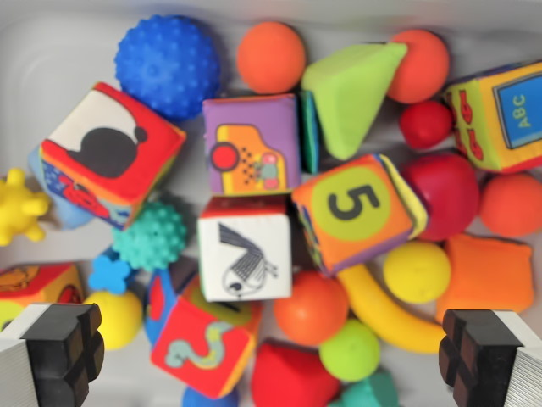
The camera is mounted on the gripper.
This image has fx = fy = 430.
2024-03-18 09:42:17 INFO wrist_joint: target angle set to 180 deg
What is the true 3D distance from the spot seen at column 487, row 273 to the yellow spiky toy seen at column 19, row 206? Measure in cm. Round it. Digits only. Answer: 45
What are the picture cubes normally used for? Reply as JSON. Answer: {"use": "children's play and early learning"}
In terms of depth, which comes first from the camera: the green wedge seen at column 351, row 93 or the spot seen at column 487, row 273? Answer: green wedge
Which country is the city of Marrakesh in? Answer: Morocco
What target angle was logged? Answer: 180 deg
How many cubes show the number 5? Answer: Just one
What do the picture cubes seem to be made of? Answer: Soft fabric
